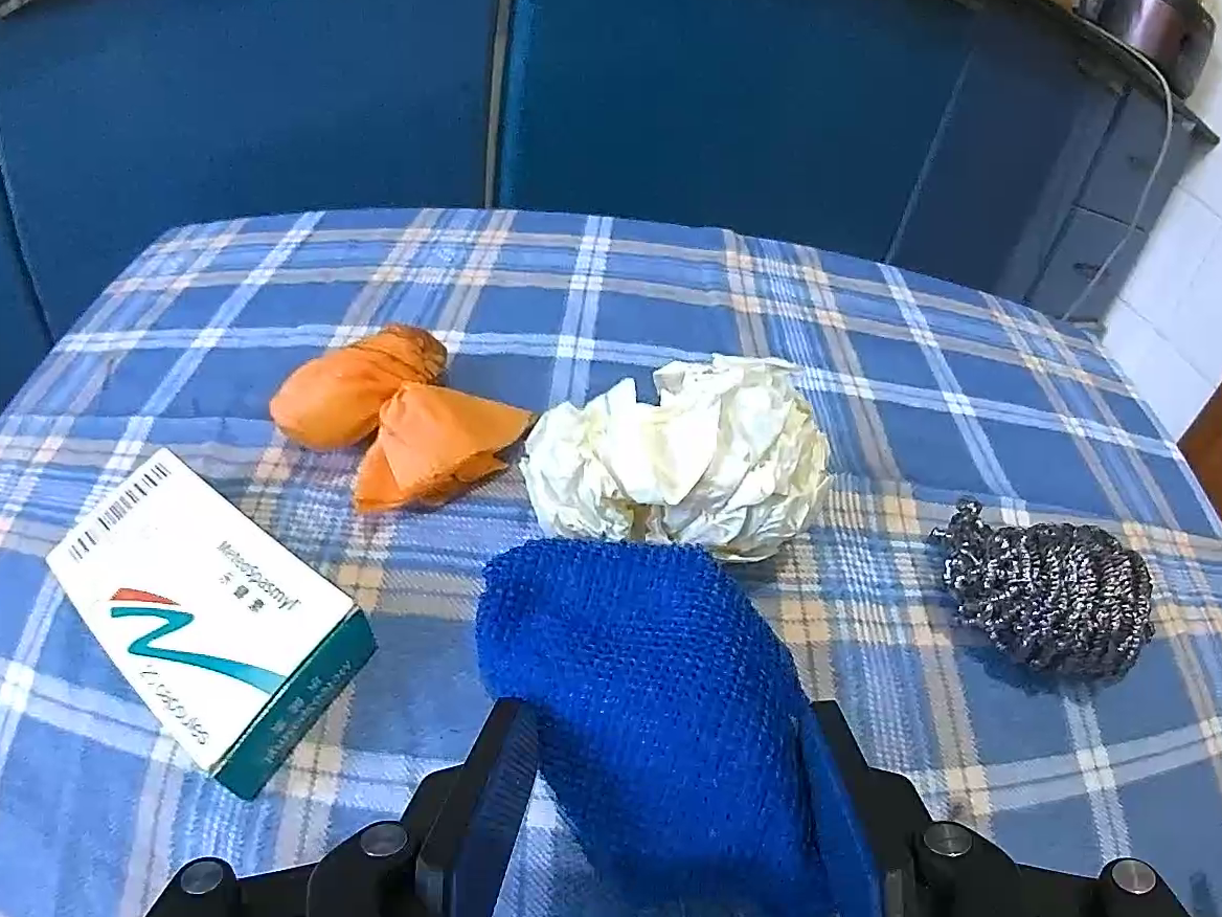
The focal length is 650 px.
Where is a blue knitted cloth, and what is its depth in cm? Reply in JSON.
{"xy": [657, 712], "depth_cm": 10.9}
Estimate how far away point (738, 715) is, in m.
0.108
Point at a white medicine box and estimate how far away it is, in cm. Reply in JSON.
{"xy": [212, 618], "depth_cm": 11.4}
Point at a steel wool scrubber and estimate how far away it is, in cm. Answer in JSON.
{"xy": [1055, 597], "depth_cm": 14.3}
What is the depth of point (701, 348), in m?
0.231
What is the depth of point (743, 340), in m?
0.239
